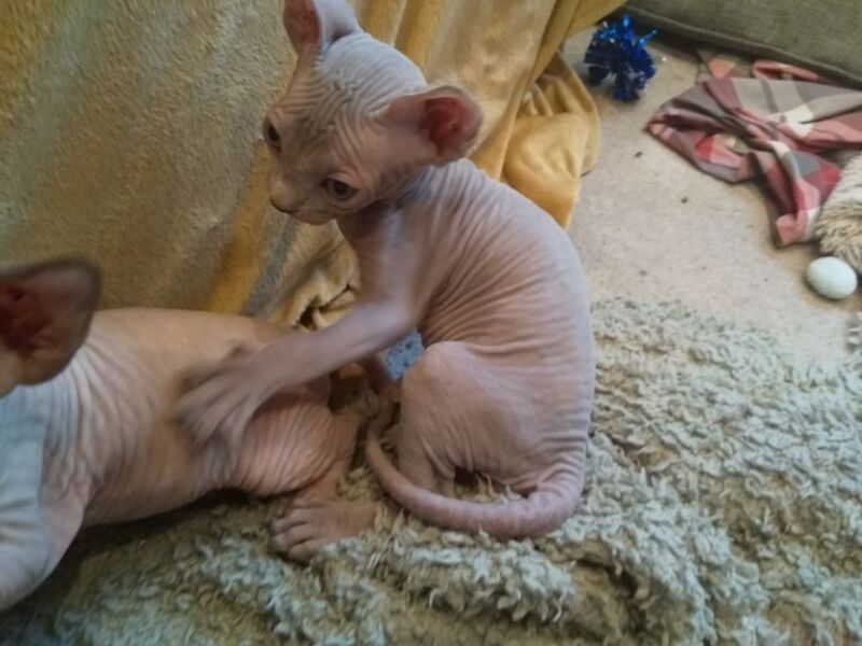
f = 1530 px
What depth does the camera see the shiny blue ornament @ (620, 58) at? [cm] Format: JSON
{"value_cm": 91.9}
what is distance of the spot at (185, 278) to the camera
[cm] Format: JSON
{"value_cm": 67.0}
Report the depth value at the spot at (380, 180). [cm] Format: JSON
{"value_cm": 60.2}
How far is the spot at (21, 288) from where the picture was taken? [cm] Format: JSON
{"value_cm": 48.9}
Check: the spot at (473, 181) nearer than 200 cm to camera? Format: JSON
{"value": true}
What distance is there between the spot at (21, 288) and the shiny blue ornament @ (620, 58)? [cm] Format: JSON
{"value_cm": 51.6}
